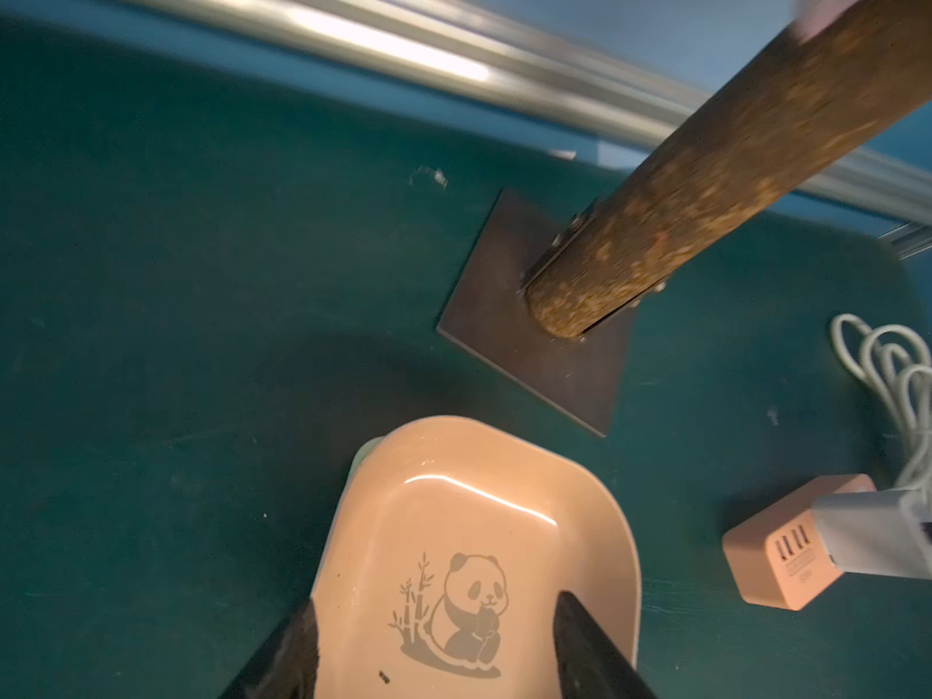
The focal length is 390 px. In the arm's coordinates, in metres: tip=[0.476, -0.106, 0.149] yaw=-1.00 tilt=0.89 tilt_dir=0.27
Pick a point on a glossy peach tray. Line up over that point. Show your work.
Glossy peach tray: at (465, 545)
Going straight down, the gripper lands at: (371, 572)
Gap right in the picture ≈ 0.044 m
Gap up in the picture ≈ 0.010 m
Picture right, in the arm's axes = (cos(yaw), sin(yaw)) = (cos(-1.00), sin(-1.00)) = (0.540, -0.841)
Picture up, in the arm's axes = (-sin(yaw), cos(yaw)) = (0.841, 0.540)
Move = gap right × picture right + gap up × picture up = 0.044 × (0.540, -0.841) + 0.010 × (0.841, 0.540) = (0.032, -0.032) m
Goal = tip + move = (0.476, -0.106) + (0.032, -0.032) = (0.508, -0.138) m
Length of the move = √(0.032² + (-0.032)²) = 0.045 m
Lined up already (within 0.02 m)? 0.045 ≥ 0.02, so no
